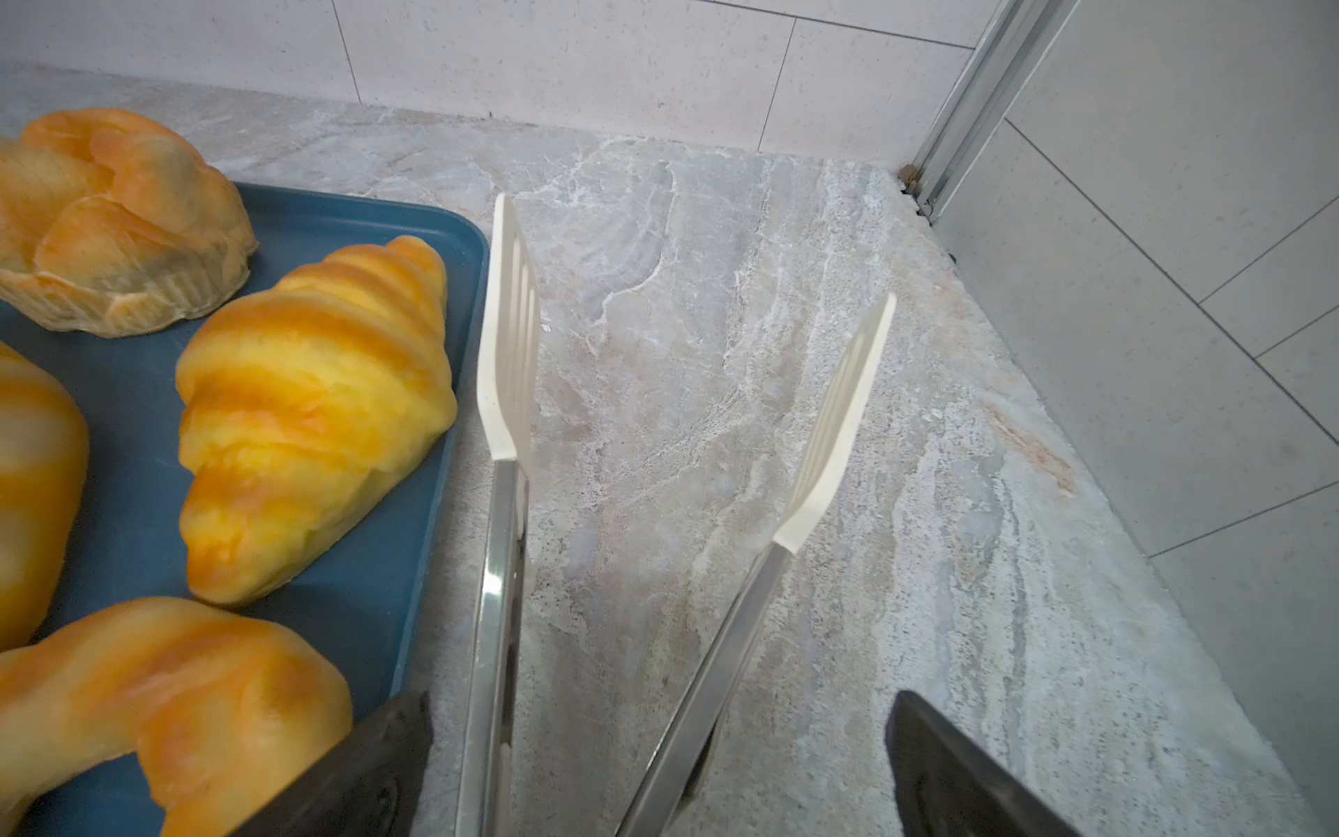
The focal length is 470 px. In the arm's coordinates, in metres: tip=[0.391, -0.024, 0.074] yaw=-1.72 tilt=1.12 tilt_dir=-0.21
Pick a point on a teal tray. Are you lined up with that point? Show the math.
Teal tray: pixel (351, 602)
Spot straight below the gripper: (614, 759)
Gap right in the image ~ -0.086 m
Gap up in the image ~ 0.039 m
Image right, in the arm's axes = (cos(yaw), sin(yaw)) = (cos(-1.72), sin(-1.72)) = (-0.149, -0.989)
Image up, in the arm's axes = (-sin(yaw), cos(yaw)) = (0.989, -0.149)
Move = gap right * image right + gap up * image up = -0.086 * (-0.149, -0.989) + 0.039 * (0.989, -0.149) = (0.051, 0.079) m
Goal = tip + move = (0.391, -0.024) + (0.051, 0.079) = (0.442, 0.055) m
Length of the move = sqrt(0.051**2 + 0.079**2) = 0.094 m
Lined up (within 0.02 m)? 0.094 >= 0.02, so no
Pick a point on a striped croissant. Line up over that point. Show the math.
Striped croissant: pixel (314, 373)
Spot straight below the gripper: (614, 759)
Gap right in the image ~ -0.097 m
Gap up in the image ~ 0.086 m
Image right, in the arm's axes = (cos(yaw), sin(yaw)) = (cos(-1.72), sin(-1.72)) = (-0.149, -0.989)
Image up, in the arm's axes = (-sin(yaw), cos(yaw)) = (0.989, -0.149)
Move = gap right * image right + gap up * image up = -0.097 * (-0.149, -0.989) + 0.086 * (0.989, -0.149) = (0.100, 0.083) m
Goal = tip + move = (0.391, -0.024) + (0.100, 0.083) = (0.491, 0.059) m
Length of the move = sqrt(0.100**2 + 0.083**2) = 0.130 m
Lined up before the move (within 0.02 m)? 0.130 >= 0.02, so no
